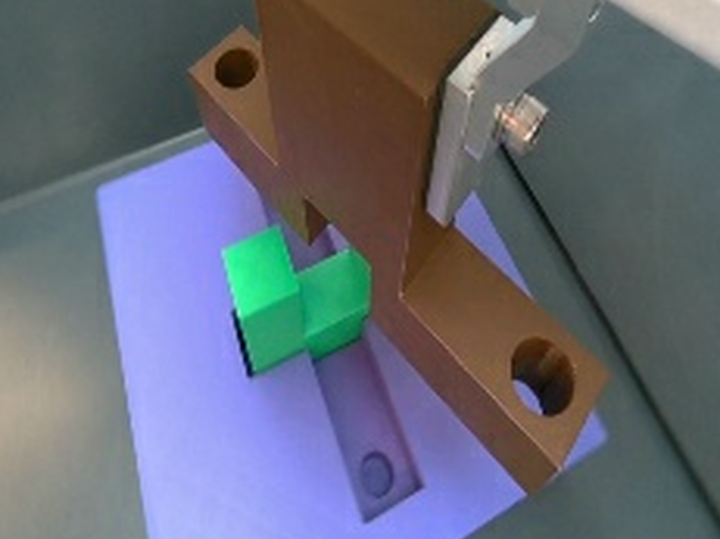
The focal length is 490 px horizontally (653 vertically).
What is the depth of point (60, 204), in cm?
37.5
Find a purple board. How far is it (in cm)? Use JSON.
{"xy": [247, 487], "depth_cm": 24.2}
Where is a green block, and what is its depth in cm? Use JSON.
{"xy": [263, 285], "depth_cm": 23.1}
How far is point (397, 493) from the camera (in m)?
0.262
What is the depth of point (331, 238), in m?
0.306
